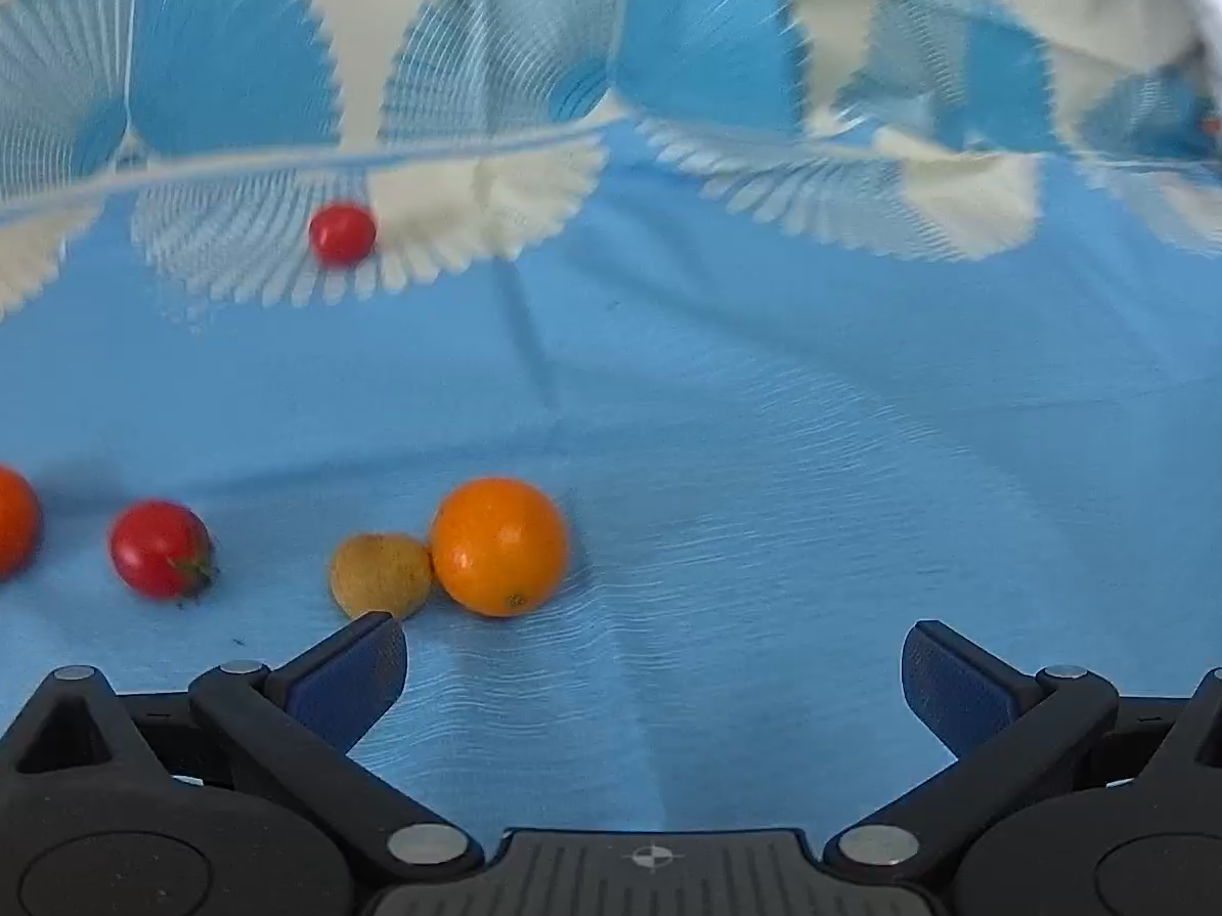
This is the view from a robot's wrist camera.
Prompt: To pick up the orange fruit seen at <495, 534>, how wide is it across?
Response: 0.036 metres

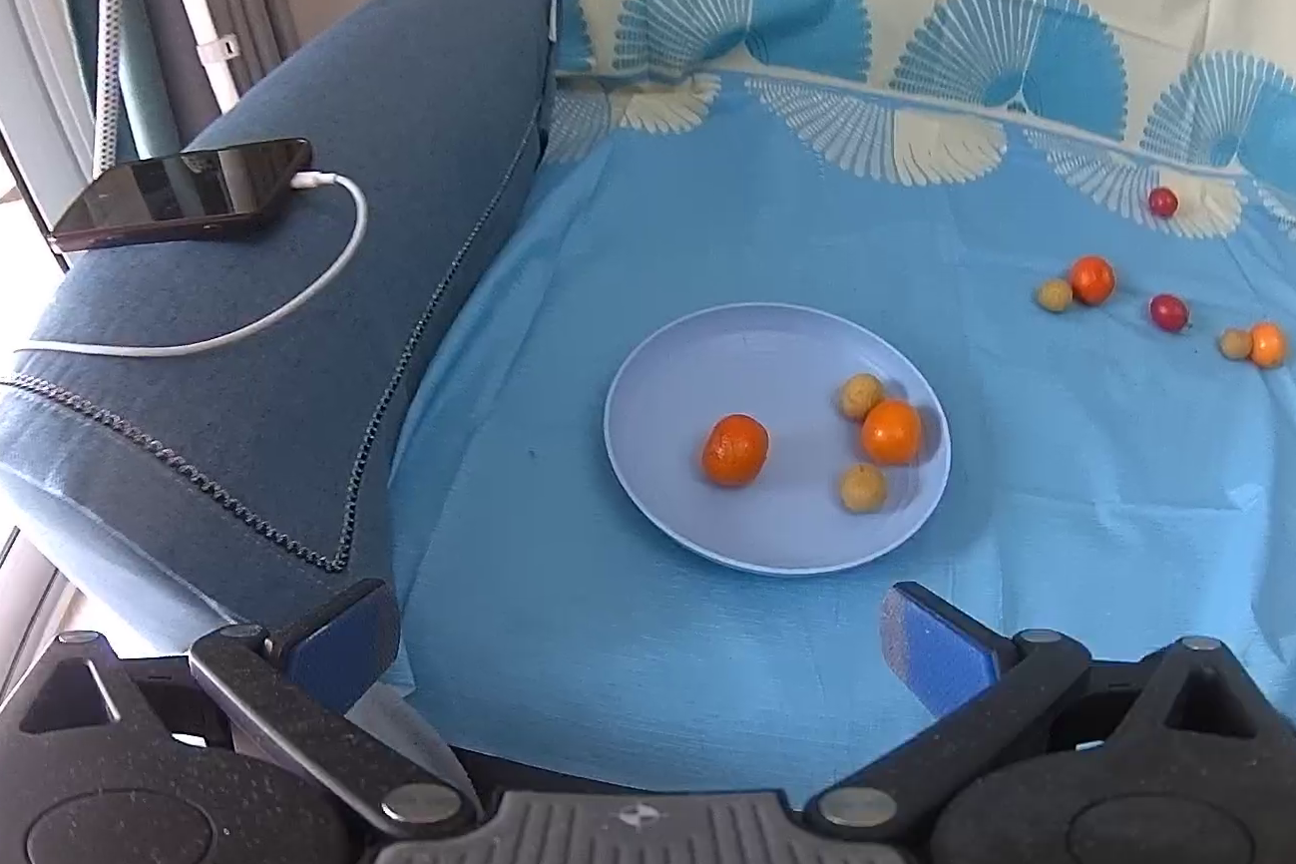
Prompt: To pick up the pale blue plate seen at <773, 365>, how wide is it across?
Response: 0.196 metres

